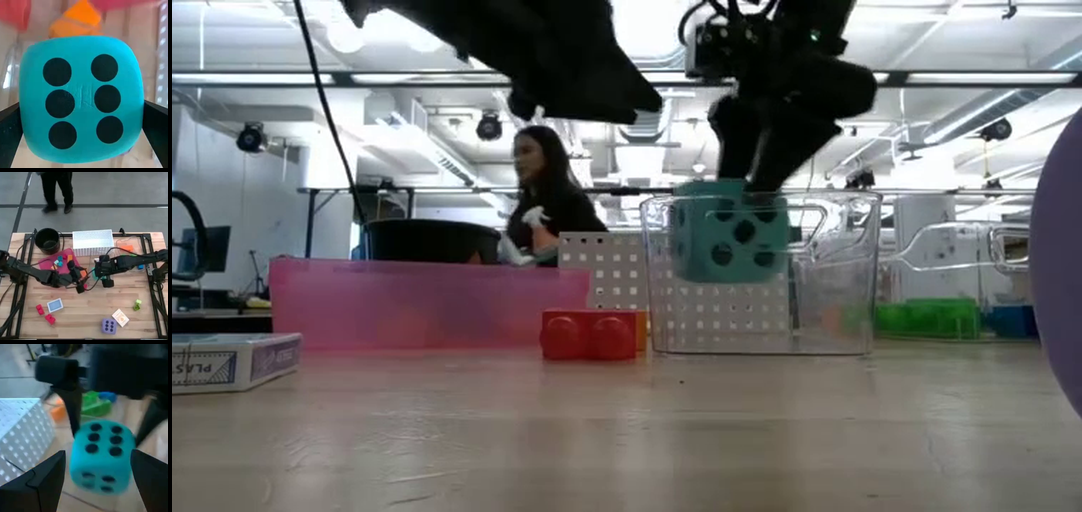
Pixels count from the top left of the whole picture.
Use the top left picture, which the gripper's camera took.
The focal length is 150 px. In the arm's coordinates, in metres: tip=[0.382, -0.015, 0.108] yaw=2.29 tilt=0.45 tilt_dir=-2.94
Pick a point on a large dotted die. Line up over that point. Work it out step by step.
Large dotted die: at (80, 98)
Spot straight below the gripper: (85, 109)
Offset right in the picture ≈ -0.009 m
Offset up in the picture ≈ 0.009 m
Picture right, in the arm's axes = (cos(yaw), sin(yaw)) = (cos(2.29), sin(2.29)) = (-0.659, 0.752)
Picture up, in the arm's axes = (-sin(yaw), cos(yaw)) = (-0.752, -0.659)
Move = offset right · picture right + offset up · picture up = -0.009 · (-0.659, 0.752) + 0.009 · (-0.752, -0.659) = (-0.001, -0.013) m
Target = tip + move = (0.382, -0.015) + (-0.001, -0.013) = (0.381, -0.028) m
Distance to move = √((-0.001)² + (-0.013)²) = 0.013 m
Lined up to begin with (within 0.02 m)? 0.013 < 0.02, so yes
